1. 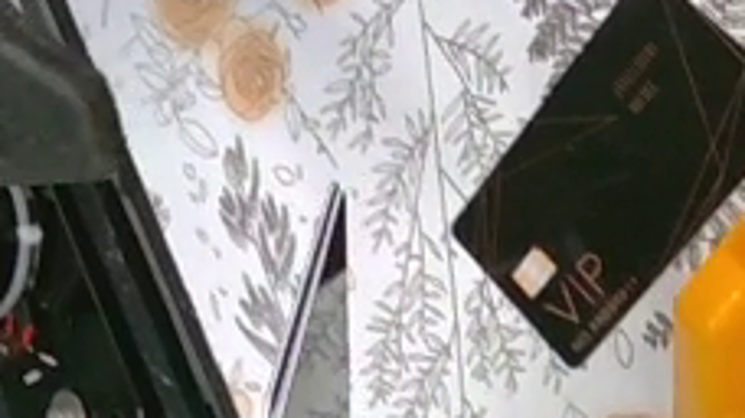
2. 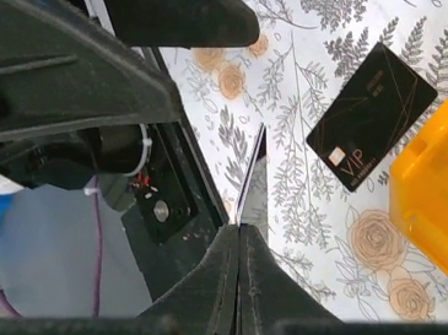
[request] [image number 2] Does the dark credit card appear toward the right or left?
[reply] right
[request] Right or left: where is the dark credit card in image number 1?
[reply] right
